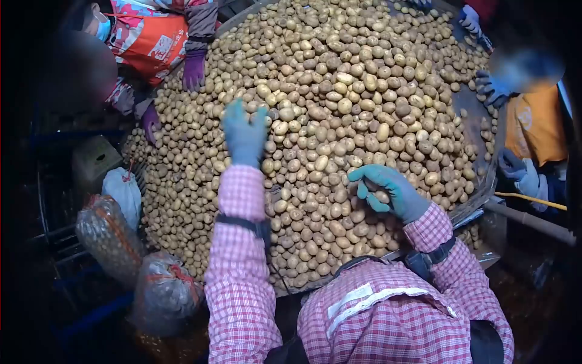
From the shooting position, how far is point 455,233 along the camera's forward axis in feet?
1.638

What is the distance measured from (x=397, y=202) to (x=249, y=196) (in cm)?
27.4

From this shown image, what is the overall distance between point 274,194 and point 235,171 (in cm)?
22.7

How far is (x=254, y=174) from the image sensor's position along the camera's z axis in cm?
34.4

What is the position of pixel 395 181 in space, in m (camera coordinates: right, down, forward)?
(0.176, -0.015, 0.305)

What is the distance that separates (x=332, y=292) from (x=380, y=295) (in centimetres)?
11.0

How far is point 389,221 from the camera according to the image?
1.419 feet

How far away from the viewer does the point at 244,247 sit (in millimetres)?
305

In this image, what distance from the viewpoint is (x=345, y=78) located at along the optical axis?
1.258 feet

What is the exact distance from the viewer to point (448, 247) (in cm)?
26.3

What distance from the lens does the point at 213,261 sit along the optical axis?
283mm

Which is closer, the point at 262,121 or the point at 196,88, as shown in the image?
the point at 262,121

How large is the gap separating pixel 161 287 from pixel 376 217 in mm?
733

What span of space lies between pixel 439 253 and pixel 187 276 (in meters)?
0.774

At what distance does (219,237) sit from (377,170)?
30.8 centimetres

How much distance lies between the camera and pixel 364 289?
0.204 meters

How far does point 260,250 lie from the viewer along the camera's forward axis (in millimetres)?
333

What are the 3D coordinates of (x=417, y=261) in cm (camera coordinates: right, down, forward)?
(23.5, 14.0, 29.0)

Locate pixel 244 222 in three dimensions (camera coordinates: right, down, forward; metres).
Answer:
(-0.094, 0.060, 0.320)
